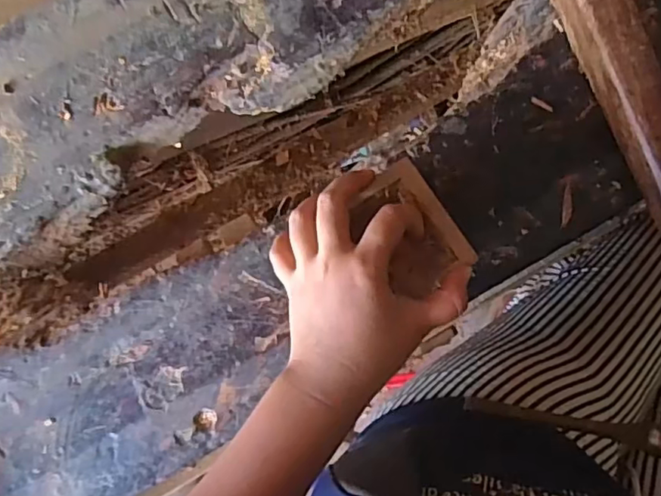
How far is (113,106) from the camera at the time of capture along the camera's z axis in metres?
0.488

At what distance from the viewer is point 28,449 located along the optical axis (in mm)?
483

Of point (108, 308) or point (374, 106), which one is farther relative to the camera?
point (374, 106)

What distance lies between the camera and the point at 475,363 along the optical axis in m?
0.488

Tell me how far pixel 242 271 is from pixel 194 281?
0.127 ft

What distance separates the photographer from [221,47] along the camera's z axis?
477 millimetres

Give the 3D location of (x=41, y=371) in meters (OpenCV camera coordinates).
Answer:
(-0.224, 0.096, 0.484)

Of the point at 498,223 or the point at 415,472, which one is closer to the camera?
the point at 415,472

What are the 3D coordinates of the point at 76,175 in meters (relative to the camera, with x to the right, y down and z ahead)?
(-0.203, -0.060, 0.491)

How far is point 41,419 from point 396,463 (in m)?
0.284

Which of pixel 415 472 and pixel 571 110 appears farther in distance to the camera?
pixel 571 110

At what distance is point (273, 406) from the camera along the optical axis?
13.85 inches

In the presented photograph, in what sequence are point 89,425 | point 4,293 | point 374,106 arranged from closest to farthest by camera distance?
point 89,425, point 4,293, point 374,106

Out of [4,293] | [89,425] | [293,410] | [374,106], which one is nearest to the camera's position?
[293,410]

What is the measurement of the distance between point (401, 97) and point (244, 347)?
0.357 m

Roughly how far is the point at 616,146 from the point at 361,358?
253mm

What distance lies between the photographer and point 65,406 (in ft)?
1.570

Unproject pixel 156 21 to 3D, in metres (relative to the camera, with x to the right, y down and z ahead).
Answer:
(-0.141, -0.188, 0.484)

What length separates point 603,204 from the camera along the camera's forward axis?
41.6 cm

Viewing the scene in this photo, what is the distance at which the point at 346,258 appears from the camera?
348 mm

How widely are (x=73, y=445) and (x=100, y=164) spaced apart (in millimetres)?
221

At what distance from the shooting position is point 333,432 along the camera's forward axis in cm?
34.5

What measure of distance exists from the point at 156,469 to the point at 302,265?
213 mm
